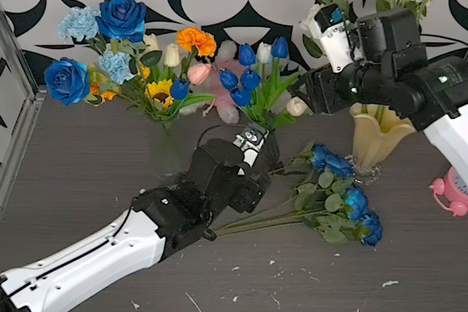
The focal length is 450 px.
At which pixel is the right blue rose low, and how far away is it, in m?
(372, 234), 0.911 m
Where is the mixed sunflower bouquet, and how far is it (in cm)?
(108, 50), 66.8 cm
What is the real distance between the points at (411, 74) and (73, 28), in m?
0.540
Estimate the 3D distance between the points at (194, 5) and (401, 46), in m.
0.646
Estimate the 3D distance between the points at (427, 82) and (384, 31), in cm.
8.8
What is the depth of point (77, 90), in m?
0.602
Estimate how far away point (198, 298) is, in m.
0.876
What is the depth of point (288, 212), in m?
0.977
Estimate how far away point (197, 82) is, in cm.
82.9
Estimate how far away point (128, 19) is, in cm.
63.3
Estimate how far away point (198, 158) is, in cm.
58.9
